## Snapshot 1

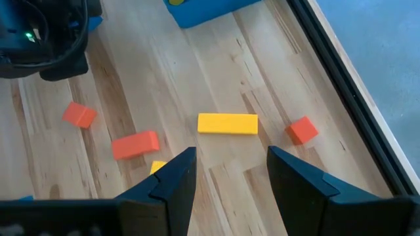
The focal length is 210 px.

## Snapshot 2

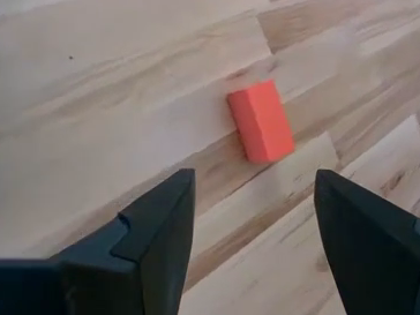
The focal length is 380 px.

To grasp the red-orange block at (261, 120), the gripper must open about 4.2 centimeters.
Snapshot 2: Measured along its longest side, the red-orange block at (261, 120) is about 6.4 centimeters.
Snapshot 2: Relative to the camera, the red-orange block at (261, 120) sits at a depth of 29.0 centimeters.
